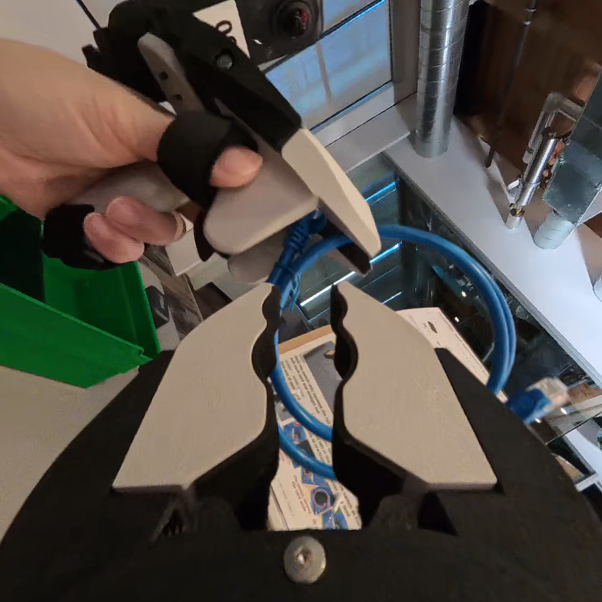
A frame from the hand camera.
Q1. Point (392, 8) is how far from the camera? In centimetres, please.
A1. The depth is 292.3 cm.

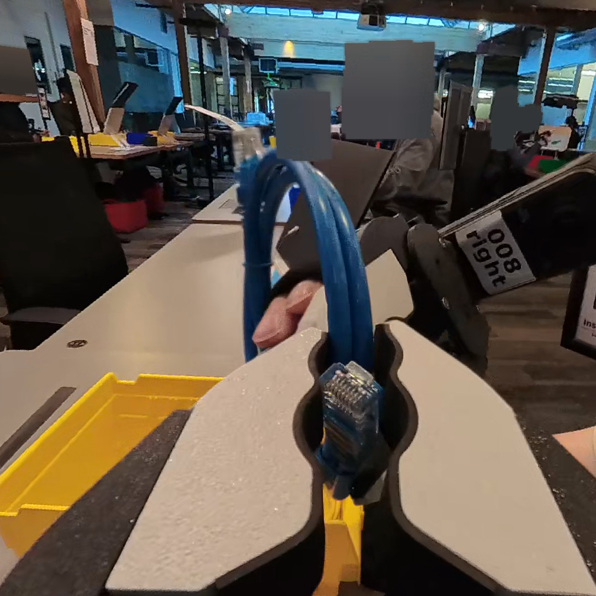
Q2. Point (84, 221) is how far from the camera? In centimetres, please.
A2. The depth is 165.5 cm.

